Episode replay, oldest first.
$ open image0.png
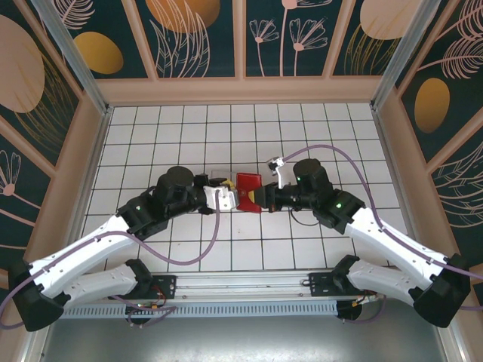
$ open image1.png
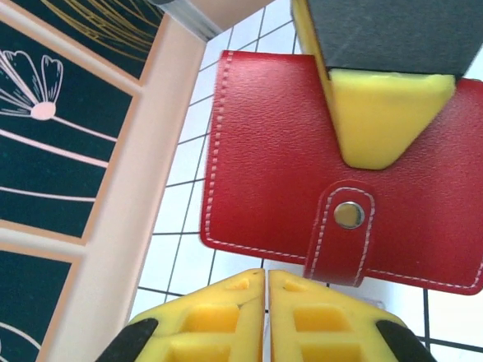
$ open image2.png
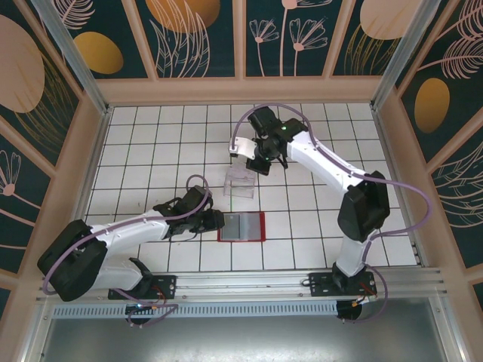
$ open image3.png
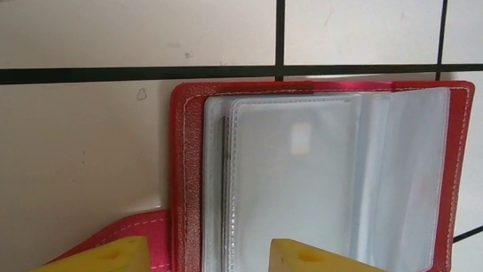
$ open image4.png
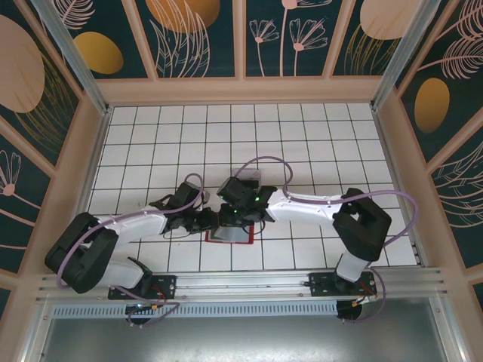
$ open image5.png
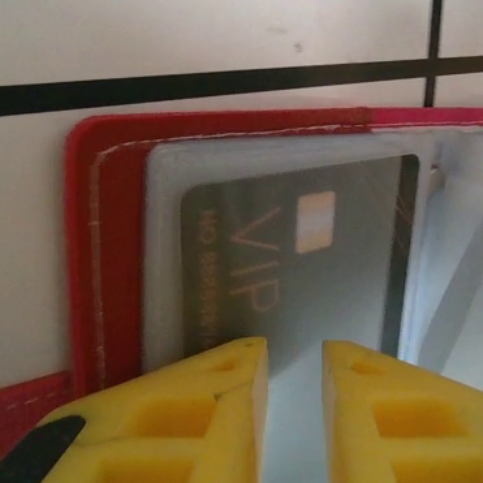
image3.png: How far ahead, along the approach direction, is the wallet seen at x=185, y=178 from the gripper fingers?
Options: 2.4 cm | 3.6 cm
2.4 cm
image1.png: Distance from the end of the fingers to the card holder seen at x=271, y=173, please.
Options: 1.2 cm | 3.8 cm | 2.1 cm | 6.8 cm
3.8 cm
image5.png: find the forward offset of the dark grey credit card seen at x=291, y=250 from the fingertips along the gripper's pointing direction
1.0 cm
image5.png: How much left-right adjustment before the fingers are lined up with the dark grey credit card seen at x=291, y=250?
0.1 cm to the left
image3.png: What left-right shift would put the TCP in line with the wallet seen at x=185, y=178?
0.7 cm to the left
